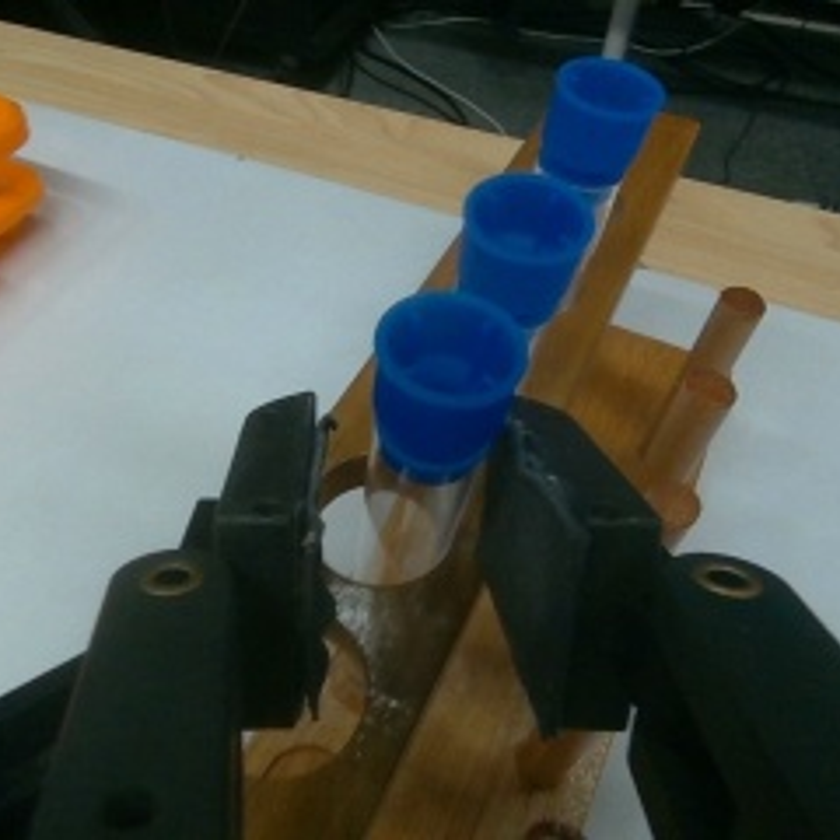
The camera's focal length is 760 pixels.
What would a ruler say the blue cap seen at (449,341) is, lengthwise in millimeters? Answer in JSON.
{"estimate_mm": 18}
What width must the gripper clear to close on the blue cap seen at (449,341) in millimeters? Answer in JSON.
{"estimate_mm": 13}
